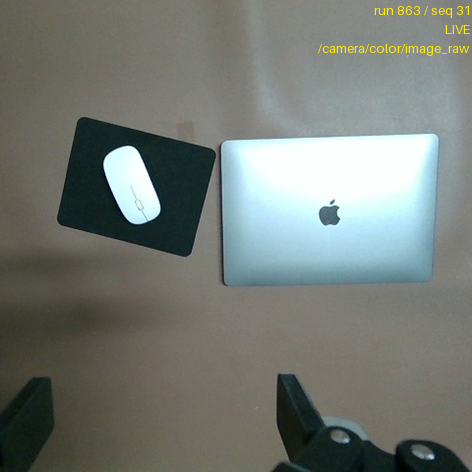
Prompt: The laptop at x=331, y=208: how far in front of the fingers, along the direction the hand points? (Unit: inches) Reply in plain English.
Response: 15.3 in.

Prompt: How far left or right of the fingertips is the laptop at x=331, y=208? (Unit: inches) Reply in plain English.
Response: Looks like 8.3 in to the right.

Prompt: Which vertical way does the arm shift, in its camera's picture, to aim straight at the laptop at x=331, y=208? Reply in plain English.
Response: Up.

